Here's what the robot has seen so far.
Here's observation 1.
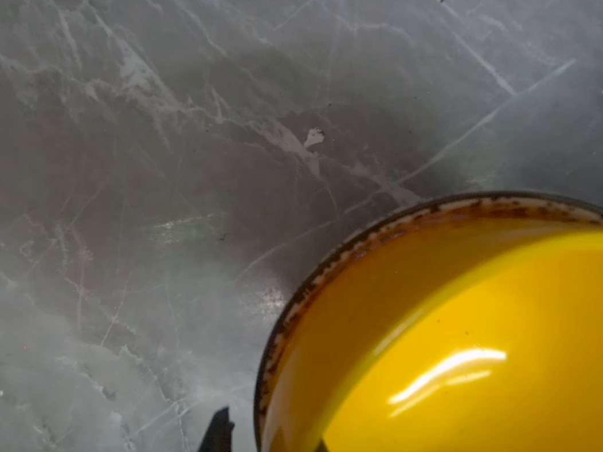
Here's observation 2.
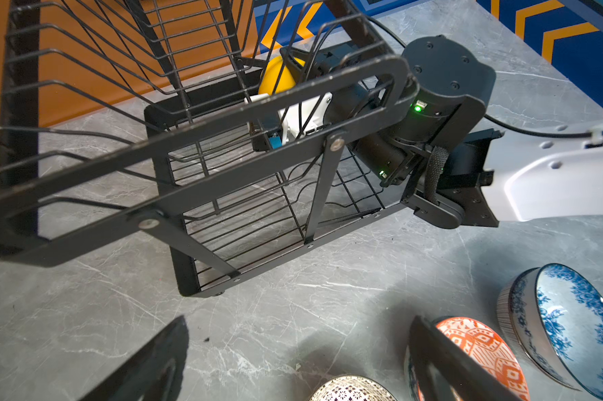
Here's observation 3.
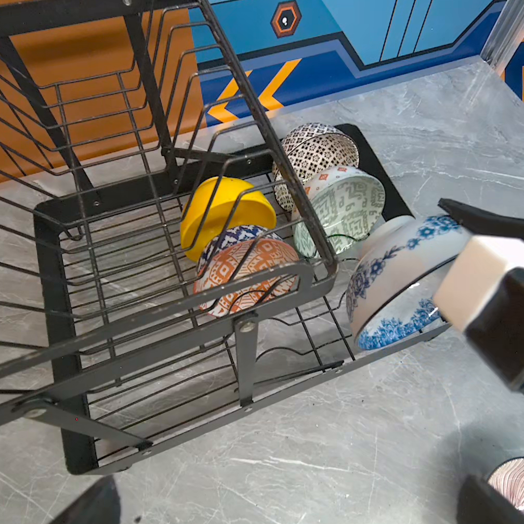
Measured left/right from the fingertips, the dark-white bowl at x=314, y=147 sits 31 millimetres to the right.
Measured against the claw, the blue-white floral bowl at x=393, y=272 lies right.
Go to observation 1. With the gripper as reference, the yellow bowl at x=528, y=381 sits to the right.
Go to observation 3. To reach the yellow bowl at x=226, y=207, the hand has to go left.
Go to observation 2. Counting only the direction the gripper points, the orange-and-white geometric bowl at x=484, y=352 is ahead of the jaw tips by 93 millimetres.
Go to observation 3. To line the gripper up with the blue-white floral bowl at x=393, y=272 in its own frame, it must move 7 millimetres up.
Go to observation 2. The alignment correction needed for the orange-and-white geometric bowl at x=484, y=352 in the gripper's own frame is 208 millimetres to the right and 170 millimetres down.
